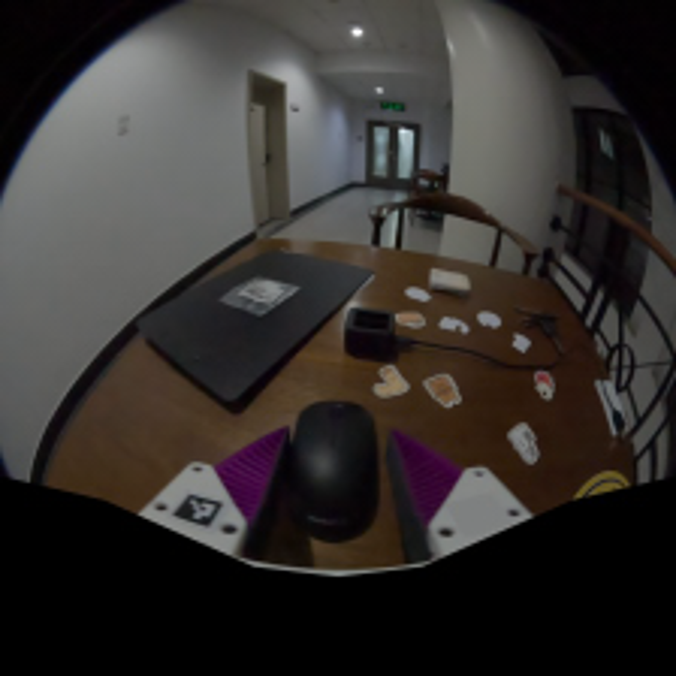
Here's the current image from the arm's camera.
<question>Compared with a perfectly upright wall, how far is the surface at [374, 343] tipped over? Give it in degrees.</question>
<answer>8</answer>
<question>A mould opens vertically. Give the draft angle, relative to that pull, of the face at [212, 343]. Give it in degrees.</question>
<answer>86</answer>
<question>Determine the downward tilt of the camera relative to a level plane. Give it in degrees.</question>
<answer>39</answer>
